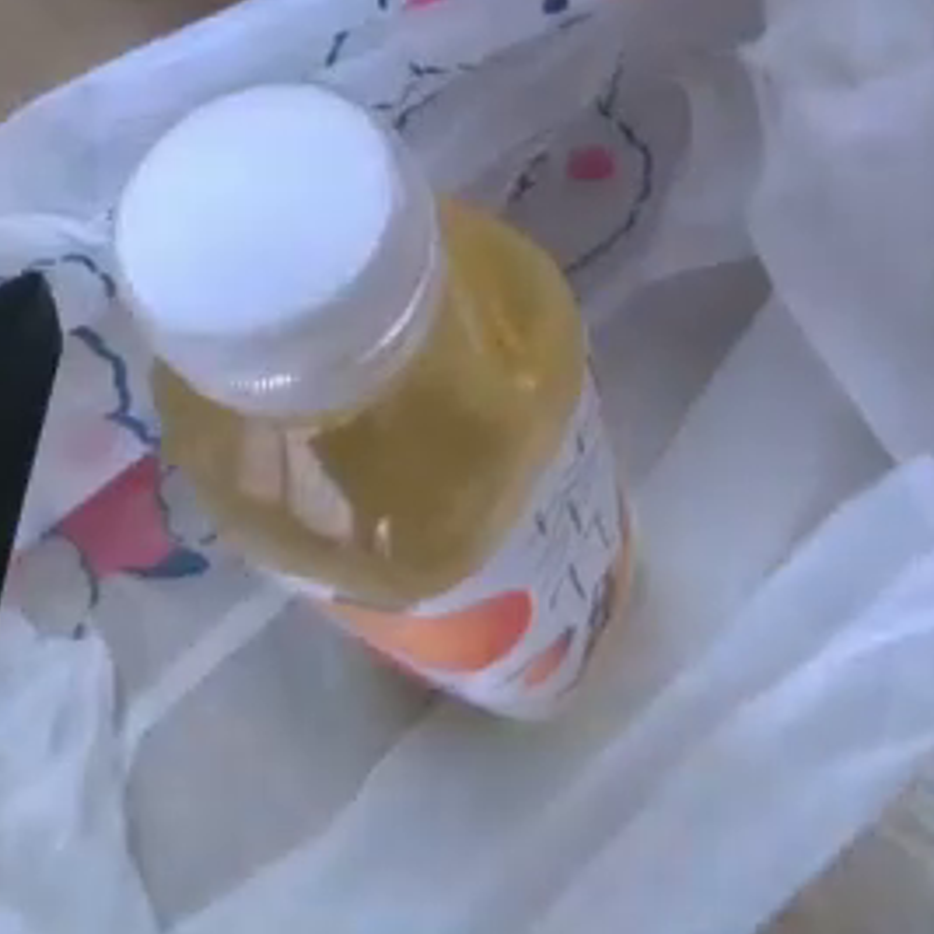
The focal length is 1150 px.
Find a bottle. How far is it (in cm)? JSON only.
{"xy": [379, 404], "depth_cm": 14.3}
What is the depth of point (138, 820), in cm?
27.2
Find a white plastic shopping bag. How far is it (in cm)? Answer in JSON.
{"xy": [757, 47], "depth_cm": 27.8}
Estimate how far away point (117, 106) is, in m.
0.27
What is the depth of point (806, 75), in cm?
27.4
